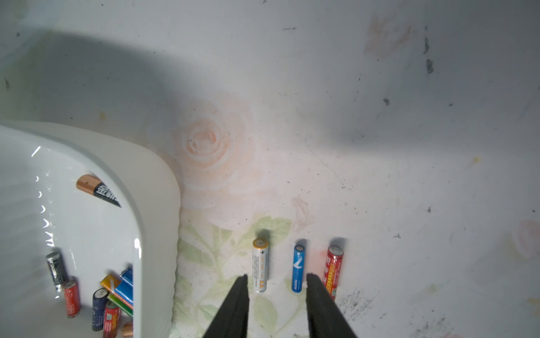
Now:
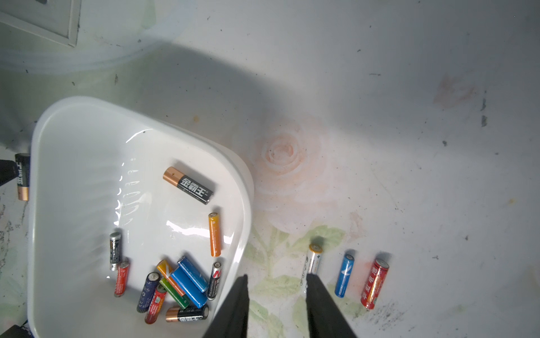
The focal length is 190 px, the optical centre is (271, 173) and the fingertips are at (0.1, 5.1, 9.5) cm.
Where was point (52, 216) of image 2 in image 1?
out of view
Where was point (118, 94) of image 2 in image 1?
[14, 102]
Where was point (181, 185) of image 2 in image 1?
[97, 193]
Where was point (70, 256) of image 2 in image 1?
[6, 283]
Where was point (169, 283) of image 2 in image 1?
[117, 298]
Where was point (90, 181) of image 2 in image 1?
[3, 203]
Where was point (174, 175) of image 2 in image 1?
[88, 183]
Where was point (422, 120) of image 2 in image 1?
[355, 78]
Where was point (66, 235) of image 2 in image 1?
out of view
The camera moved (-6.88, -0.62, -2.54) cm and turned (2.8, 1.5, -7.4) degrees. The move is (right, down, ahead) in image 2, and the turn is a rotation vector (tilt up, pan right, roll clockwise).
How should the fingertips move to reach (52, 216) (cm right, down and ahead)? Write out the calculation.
In image 1: out of view, so can't triangulate
Estimated depth ≈ 15.8 cm
Right of the camera ≈ -18.3 cm
Down from the camera ≈ 3.3 cm
From the fingertips = (right, down, depth) - fingertips = (-18.3, 3.3, 15.8) - (0.1, 5.1, 9.5) = (-18.4, -1.8, 6.3) cm
Would closing now pinch that exact spot? no
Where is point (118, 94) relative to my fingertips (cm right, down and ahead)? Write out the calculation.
In image 1: (14, 102)
Lens distortion: small
With the camera's turn undone = (14, 102) rotated by (-2.8, -1.5, 7.4) degrees = (16, 77)
Parallax in x = 16 - 118 = -102 px
Pixels from centre = 16 - 271 = -255 px
Depth = (focal length · move right - pixels from centre · move ahead) / parallax = (190 · (-6.88) - (-255) · (-2.54)) / (-102) = (-1307.2 - 647.7) / (-102) = -1954.9 / (-102) = 19.2 cm
Right of the camera ≈ -15.5 cm
Down from the camera ≈ -7.4 cm
From the fingertips = (right, down, depth) - fingertips = (-15.5, -7.4, 19.2) - (0.1, 5.1, 9.5) = (-15.6, -12.5, 9.7) cm
Would closing now pinch that exact spot? no
